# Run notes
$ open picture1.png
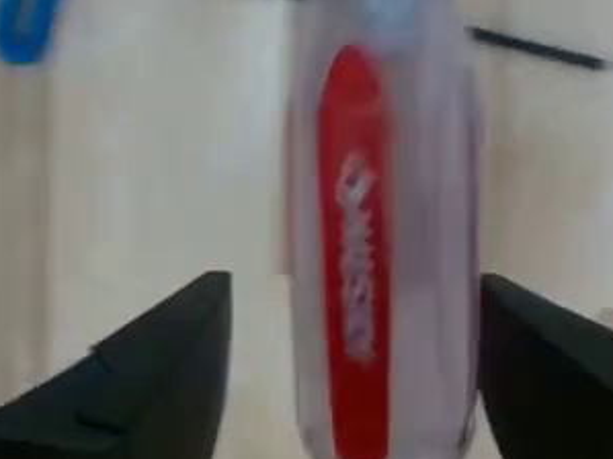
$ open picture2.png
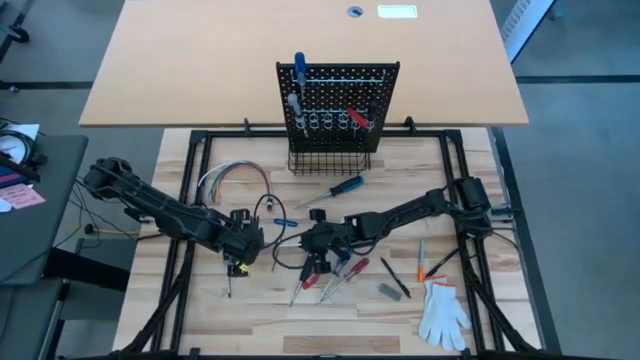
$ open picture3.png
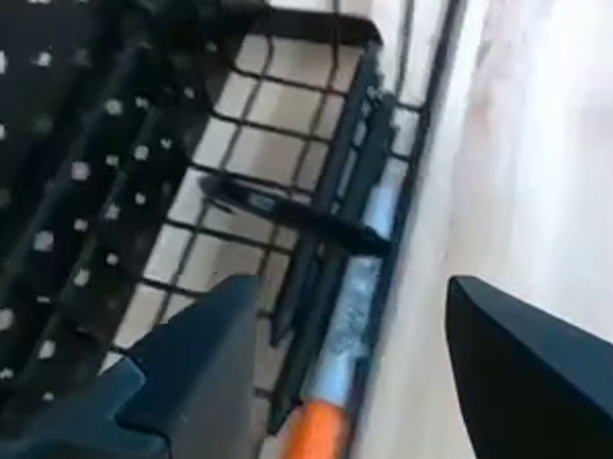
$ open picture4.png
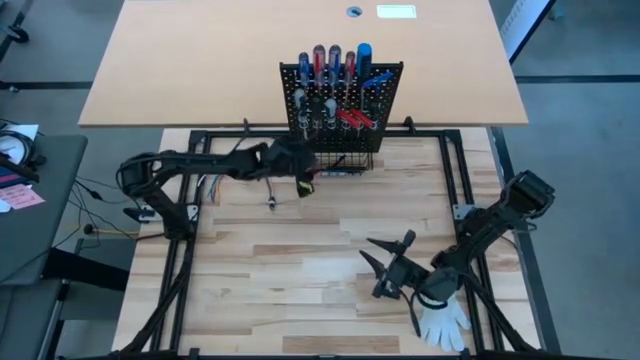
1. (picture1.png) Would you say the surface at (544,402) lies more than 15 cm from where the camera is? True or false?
False.
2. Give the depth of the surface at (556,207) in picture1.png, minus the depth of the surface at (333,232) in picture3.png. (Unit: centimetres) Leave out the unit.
-5.0
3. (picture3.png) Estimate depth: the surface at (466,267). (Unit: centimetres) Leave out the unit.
26.4
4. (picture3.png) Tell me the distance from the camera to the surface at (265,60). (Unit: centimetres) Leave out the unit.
31.7
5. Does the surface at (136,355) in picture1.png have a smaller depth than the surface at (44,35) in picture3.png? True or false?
True.
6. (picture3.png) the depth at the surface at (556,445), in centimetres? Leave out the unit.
7.1
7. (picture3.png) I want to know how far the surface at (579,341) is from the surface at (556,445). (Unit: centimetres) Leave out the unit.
1.5
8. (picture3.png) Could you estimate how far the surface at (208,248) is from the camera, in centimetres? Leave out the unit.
26.9
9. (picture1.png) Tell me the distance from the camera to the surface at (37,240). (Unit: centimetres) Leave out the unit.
20.1
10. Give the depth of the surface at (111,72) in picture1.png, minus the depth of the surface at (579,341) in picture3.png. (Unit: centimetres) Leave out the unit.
11.1
